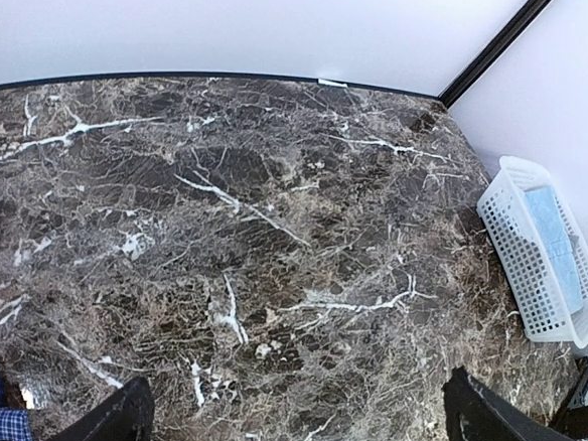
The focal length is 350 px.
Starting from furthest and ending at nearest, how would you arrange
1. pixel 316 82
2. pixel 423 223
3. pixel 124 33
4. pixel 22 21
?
pixel 316 82 → pixel 423 223 → pixel 124 33 → pixel 22 21

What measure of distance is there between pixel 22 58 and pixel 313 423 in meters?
0.549

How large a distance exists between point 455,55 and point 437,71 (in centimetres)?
5.9

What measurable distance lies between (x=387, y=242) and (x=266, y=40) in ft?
1.126

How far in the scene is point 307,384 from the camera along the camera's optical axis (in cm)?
31.1

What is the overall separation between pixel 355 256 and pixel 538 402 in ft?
1.394

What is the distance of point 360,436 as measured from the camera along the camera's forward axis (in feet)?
0.990

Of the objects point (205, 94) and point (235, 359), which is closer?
point (235, 359)

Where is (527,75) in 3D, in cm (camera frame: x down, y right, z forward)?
(-32.8, 53.2, 61.4)

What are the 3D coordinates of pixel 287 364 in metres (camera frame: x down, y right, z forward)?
(0.139, -0.006, 0.314)

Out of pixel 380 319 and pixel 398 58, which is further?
pixel 398 58

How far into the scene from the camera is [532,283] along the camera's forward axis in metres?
0.458

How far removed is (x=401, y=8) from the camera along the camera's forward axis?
0.493 meters

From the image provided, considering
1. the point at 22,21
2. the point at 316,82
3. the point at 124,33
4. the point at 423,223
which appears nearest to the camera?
the point at 22,21

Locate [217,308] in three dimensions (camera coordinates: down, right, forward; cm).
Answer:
(8.3, -7.2, 31.4)

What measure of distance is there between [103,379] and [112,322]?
5.1 cm

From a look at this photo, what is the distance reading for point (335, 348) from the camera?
0.342 m

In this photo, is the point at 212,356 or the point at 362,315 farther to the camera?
the point at 362,315

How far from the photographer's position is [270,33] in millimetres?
464

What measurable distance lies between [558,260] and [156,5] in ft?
2.657

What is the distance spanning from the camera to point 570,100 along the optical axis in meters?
0.541

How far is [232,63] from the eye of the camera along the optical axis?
1.611 ft

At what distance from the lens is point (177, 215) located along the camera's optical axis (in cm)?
34.2
